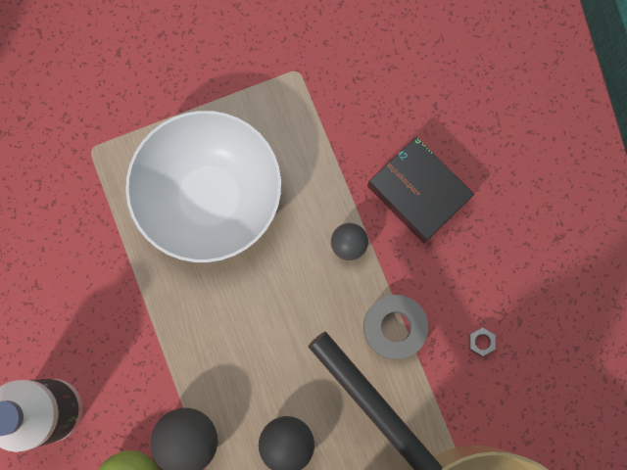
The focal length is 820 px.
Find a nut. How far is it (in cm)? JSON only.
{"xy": [490, 342], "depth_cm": 86.4}
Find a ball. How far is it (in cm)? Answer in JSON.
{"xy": [183, 440], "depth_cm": 79.3}
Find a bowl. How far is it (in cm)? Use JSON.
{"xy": [203, 186], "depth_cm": 89.6}
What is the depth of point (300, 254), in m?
0.889
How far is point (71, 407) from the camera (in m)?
0.822
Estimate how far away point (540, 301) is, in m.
0.882
